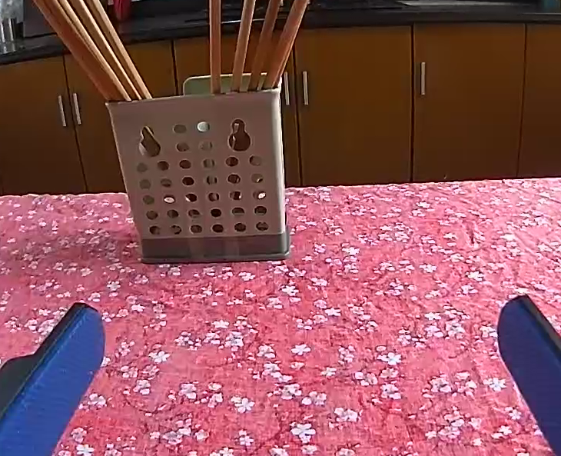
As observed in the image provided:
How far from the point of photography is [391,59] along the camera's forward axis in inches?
54.79

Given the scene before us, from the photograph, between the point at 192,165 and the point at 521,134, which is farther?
the point at 521,134

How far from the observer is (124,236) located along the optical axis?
0.44m

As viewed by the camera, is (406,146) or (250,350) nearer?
(250,350)

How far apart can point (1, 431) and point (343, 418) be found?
0.668ft

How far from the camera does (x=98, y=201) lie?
0.52m

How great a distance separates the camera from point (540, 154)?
1549 millimetres

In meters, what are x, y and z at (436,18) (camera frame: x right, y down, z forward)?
(0.489, -0.650, 1.326)

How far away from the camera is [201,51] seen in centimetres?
137.2

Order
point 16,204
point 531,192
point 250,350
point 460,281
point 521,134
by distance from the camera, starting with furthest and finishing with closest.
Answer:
point 521,134, point 16,204, point 531,192, point 460,281, point 250,350

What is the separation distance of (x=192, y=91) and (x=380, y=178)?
128.1 centimetres

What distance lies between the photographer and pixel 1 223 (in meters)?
0.48

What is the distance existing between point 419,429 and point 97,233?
0.35 metres

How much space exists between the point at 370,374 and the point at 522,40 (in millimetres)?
1493

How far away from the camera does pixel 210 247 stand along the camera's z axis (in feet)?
1.28

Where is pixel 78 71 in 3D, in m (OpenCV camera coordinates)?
(-0.665, -0.490, 1.388)

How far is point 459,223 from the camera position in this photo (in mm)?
425

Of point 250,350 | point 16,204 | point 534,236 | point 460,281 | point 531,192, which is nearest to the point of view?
point 250,350

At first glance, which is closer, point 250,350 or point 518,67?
point 250,350

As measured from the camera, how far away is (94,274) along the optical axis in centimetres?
38.5

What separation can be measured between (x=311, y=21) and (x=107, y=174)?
85.3cm

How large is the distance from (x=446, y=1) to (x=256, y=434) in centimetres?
196.3

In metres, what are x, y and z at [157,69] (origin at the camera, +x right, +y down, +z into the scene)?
(-0.392, -0.488, 1.396)
